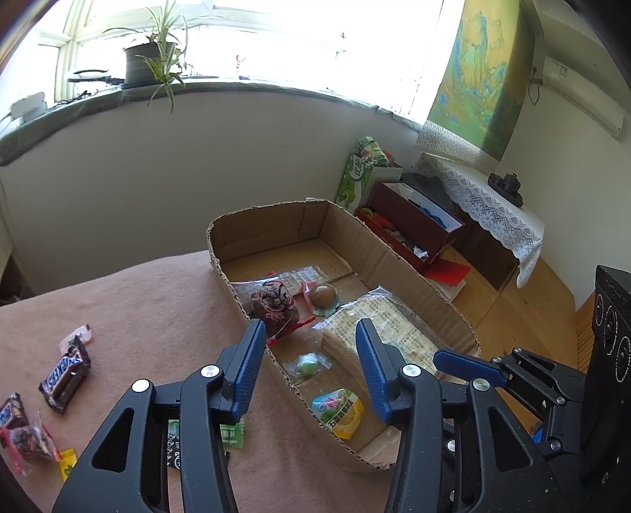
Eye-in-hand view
Q1. Check which of the point at (329, 246) and the point at (374, 109) is farther from the camera.
A1. The point at (374, 109).

Q2. Based on this photo, what's the distance between the point at (335, 420) and the point at (329, 246) (cm)? No need to be exact.
A2. Roughly 23 cm.

Q3. distance from camera to the point at (350, 127) (cm)? No need to be exact.
A3. Roughly 72 cm.

Q4. Could you estimate how far the point at (329, 119) is from the camera (cm)? No need to be exact.
A4. Roughly 66 cm.

Q5. Depth to the point at (340, 397), please. Measure in cm. No need to be exact.
A5. Roughly 17 cm.

Q6. depth from camera for the point at (335, 420)
Measure in cm. No need to be exact.
A6. Roughly 15 cm.

